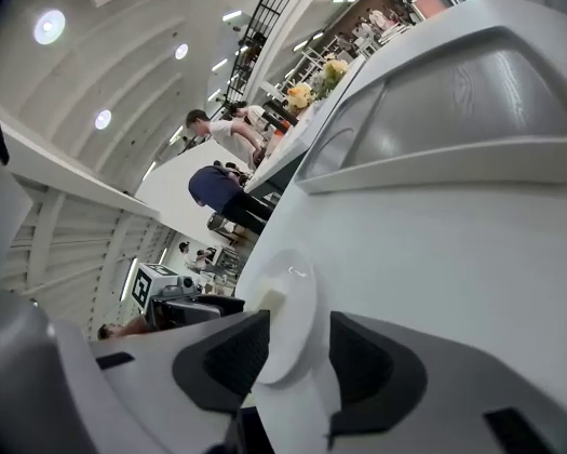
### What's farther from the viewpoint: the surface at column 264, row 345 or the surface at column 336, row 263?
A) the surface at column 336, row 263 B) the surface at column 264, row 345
A

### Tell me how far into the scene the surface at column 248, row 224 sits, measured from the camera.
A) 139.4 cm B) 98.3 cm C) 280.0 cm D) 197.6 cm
D

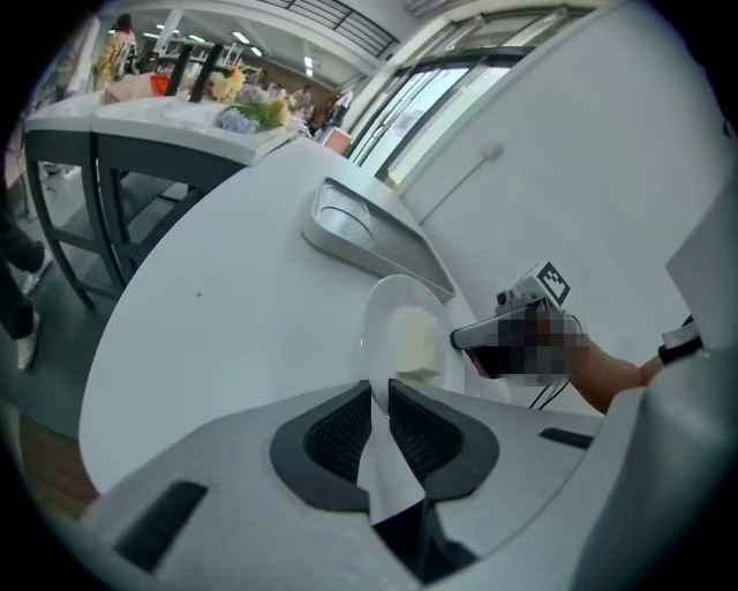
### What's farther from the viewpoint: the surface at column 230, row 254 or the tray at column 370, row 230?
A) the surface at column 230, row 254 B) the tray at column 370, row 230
B

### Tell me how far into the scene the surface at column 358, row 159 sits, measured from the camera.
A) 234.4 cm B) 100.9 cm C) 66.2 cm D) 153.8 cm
A

